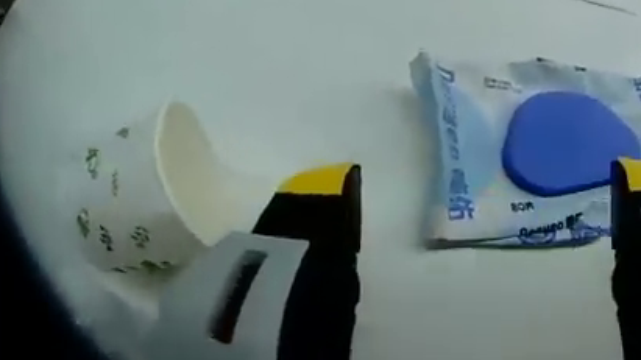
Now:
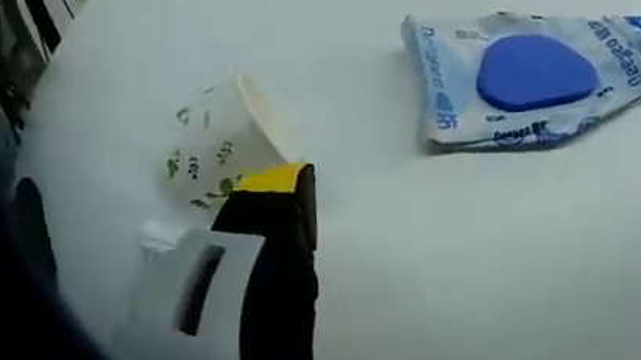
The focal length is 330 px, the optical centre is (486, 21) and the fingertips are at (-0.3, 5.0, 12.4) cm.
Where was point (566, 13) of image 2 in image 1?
[609, 66]
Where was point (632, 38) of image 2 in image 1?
out of view
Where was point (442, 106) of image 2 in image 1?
[456, 187]
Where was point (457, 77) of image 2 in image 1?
[479, 145]
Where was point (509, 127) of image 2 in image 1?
[538, 220]
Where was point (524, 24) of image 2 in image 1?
[565, 76]
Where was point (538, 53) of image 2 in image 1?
[579, 118]
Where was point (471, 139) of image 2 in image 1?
[490, 235]
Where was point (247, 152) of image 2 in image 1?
[168, 242]
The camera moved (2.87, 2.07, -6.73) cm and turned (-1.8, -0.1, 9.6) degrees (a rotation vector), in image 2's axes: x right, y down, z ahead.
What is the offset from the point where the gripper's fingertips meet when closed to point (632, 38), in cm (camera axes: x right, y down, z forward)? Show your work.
In image 1: out of view, so can't triangulate
Estimated depth ≈ 30.6 cm
Right of the camera ≈ 14.5 cm
Down from the camera ≈ 1.7 cm
From the fingertips = (right, down, depth) − fingertips = (14.5, 1.7, 30.6) − (-0.3, 5.0, 12.4) = (14.8, -3.3, 18.2) cm
Between the fingers? no
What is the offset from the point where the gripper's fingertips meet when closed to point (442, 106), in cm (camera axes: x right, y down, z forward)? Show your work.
In image 1: (456, 187)
Lens distortion: too large to triangulate
Estimated depth ≈ 21.5 cm
Right of the camera ≈ -3.0 cm
Down from the camera ≈ 5.7 cm
From the fingertips = (right, down, depth) − fingertips = (-3.0, 5.7, 21.5) − (-0.3, 5.0, 12.4) = (-2.7, 0.7, 9.1) cm
Between the fingers? no
